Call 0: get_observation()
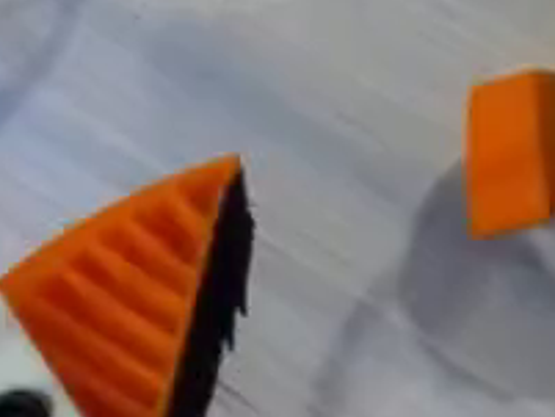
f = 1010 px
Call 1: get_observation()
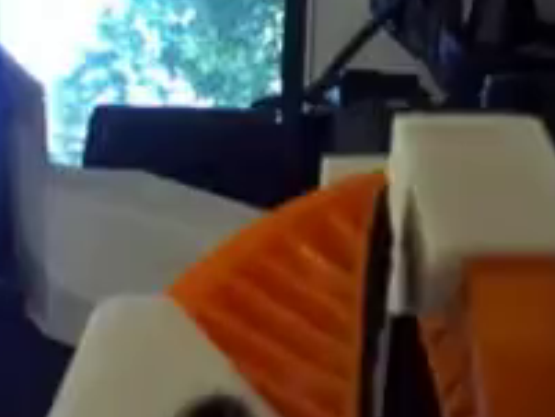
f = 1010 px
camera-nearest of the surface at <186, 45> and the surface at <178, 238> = the surface at <178, 238>
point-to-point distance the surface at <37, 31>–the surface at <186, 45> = 38.9 cm
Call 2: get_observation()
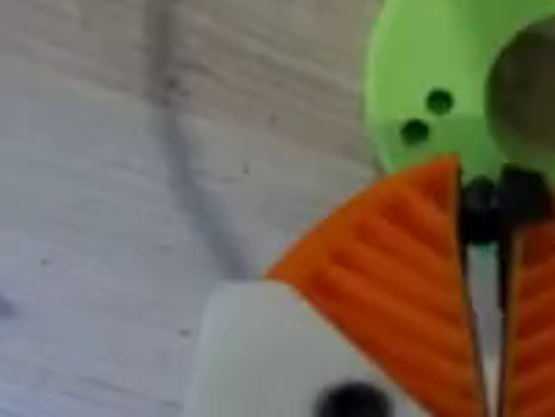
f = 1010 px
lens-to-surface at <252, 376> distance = 15.4 cm
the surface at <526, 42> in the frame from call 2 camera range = 21.0 cm
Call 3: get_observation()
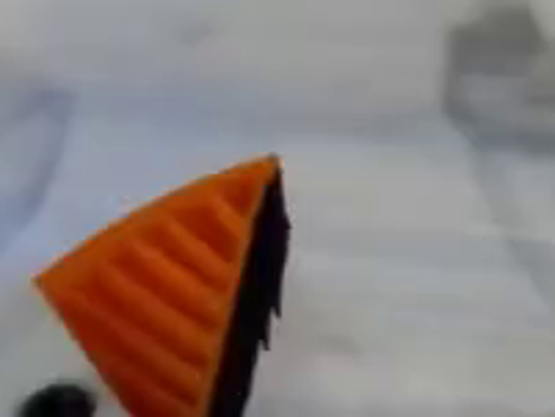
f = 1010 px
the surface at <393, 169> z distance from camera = 40.6 cm
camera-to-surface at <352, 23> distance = 39.3 cm
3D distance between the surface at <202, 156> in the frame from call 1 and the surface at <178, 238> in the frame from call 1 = 6.1 cm
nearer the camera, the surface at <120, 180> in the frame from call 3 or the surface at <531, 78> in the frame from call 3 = the surface at <531, 78> in the frame from call 3
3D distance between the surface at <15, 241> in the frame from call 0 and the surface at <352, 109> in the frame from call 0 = 13.9 cm
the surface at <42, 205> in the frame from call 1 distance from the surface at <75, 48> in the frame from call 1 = 260.6 cm
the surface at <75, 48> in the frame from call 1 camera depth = 283.6 cm
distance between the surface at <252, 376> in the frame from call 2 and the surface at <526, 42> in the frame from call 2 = 9.9 cm
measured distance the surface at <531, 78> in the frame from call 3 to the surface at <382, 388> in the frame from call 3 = 15.0 cm
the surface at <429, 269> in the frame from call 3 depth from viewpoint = 41.5 cm
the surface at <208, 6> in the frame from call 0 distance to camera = 35.7 cm
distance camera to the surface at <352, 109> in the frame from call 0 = 34.0 cm
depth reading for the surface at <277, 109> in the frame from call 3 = 41.3 cm
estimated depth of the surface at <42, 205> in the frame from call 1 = 30.7 cm
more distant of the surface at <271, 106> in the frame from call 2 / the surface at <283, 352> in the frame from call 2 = the surface at <271, 106> in the frame from call 2
